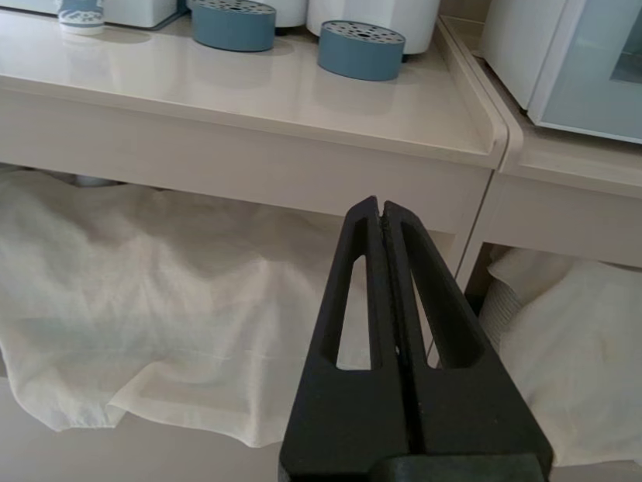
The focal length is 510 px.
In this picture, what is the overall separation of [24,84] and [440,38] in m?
0.661

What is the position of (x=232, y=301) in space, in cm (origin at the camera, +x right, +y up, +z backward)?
(-13.3, -9.1, -78.1)

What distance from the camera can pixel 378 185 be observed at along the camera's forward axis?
0.549 meters

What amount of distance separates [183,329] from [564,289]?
584 millimetres

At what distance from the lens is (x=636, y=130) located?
571mm

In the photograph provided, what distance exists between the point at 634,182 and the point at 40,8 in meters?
0.792

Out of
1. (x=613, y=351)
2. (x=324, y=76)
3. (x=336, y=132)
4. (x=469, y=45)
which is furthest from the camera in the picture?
(x=469, y=45)

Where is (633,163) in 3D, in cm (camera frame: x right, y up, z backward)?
(35.7, 8.9, -56.1)

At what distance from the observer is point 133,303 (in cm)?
80.2

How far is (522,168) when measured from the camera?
517 millimetres

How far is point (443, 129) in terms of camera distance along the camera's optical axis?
0.557m

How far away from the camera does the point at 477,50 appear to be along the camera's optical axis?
89.4 centimetres

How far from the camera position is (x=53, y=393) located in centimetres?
79.6

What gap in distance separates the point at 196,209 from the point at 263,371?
0.281 meters

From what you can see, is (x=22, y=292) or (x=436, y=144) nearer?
(x=436, y=144)

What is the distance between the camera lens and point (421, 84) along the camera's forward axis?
0.691 meters

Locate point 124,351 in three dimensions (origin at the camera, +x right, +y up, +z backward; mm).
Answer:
(-318, -178, -832)

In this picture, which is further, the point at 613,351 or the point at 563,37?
the point at 613,351

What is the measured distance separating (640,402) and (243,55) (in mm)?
808

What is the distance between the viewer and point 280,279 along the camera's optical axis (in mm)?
774

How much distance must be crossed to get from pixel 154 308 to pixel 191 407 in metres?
0.165

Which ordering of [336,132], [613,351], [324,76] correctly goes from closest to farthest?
[336,132], [324,76], [613,351]

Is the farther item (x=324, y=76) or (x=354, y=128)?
(x=324, y=76)
